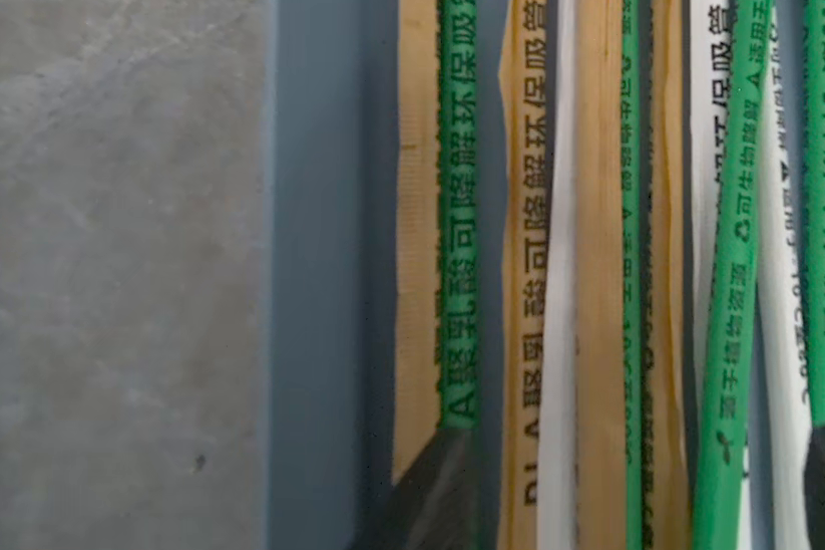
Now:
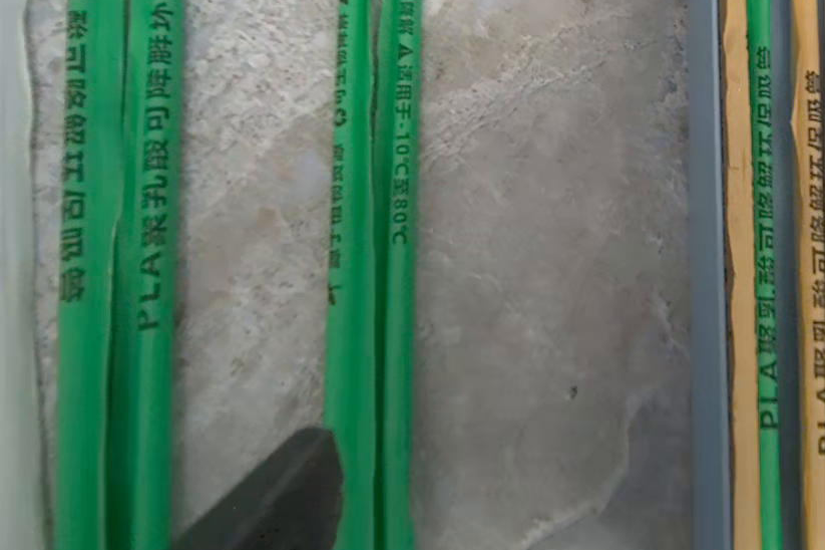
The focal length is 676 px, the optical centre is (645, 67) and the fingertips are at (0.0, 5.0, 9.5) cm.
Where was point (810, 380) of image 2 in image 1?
[517, 412]
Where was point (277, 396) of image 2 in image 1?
out of view
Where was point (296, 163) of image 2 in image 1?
out of view
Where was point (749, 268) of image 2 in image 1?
[429, 279]
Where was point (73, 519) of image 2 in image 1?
out of view
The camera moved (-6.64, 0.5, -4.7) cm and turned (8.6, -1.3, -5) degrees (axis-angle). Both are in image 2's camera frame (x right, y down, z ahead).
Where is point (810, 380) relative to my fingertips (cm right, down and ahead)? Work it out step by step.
Match in image 1: (517, 412)
Lens distortion: small
Without the rotation = (517, 412) rotated by (-8.6, 1.3, 5) degrees = (485, 536)
Shift in x = 485 - 810 = -325 px
Pixels from centre = 485 - 645 = -160 px
Depth = (focal length × move right - pixels from centre × move ahead) / shift = (676 × (-6.64) - (-160) × (-4.7)) / (-325) = (-4488.64 - 752) / (-325) = -5240.64 / (-325) = 16.1 cm
Right of the camera ≈ 3.9 cm
Down from the camera ≈ 7.0 cm
Offset = (right, down, depth) - fingertips = (3.9, 7.0, 16.1) - (0.0, 5.0, 9.5) = (3.9, 2.0, 6.6) cm
Would closing now pinch that exact spot? no
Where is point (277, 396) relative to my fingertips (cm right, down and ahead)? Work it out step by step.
Match in image 1: out of view, so can't triangulate
Depth by eye ≈ 14.4 cm
Right of the camera ≈ -7.9 cm
Down from the camera ≈ 6.6 cm
Offset = (right, down, depth) - fingertips = (-7.9, 6.6, 14.4) - (0.0, 5.0, 9.5) = (-7.9, 1.6, 4.9) cm
Would closing now pinch that exact spot? no
